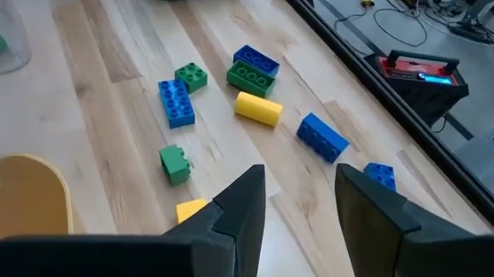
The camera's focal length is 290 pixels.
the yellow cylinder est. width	3.1 cm
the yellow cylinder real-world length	6.2 cm
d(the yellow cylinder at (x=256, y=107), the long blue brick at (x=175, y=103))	10.3 cm
